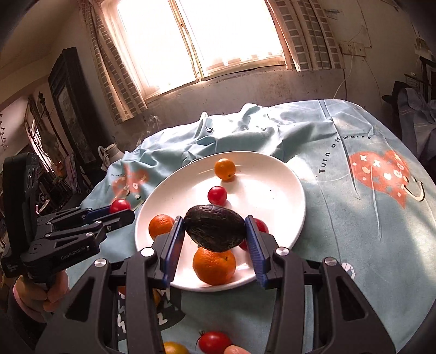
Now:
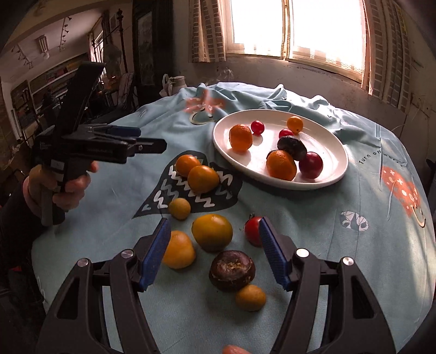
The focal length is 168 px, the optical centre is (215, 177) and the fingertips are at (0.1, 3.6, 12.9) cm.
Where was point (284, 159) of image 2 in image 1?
[211, 263]
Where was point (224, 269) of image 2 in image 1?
out of view
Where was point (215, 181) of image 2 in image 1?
[158, 296]
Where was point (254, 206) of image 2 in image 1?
[201, 318]
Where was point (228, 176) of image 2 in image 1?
[165, 290]
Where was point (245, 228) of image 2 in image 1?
[199, 347]
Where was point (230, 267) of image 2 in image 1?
out of view
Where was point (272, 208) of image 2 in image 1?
[221, 315]
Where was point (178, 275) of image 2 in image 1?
out of view
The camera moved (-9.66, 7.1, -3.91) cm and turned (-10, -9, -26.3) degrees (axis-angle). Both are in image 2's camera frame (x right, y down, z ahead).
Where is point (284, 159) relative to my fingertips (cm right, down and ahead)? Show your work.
In image 1: (211, 263)
Lens distortion: too large to triangulate
Depth by eye ≈ 19.6 cm
Right of the camera ≈ 8.5 cm
Down from the camera ≈ -2.3 cm
From the fingertips = (right, down, depth) - fingertips = (8.5, -2.3, 19.6) - (0.1, 3.6, 12.9) = (8.4, -5.9, 6.7) cm
Would closing now pinch that exact spot? no
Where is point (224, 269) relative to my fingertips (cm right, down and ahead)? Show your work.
In image 1: out of view, so can't triangulate
Depth by eye ≈ 13.0 cm
Right of the camera ≈ 0.8 cm
Down from the camera ≈ 8.0 cm
From the fingertips = (right, down, depth) - fingertips = (0.8, 8.0, 13.0) - (0.1, 3.6, 12.9) = (0.7, 4.4, 0.1) cm
Would closing now pinch that exact spot? no
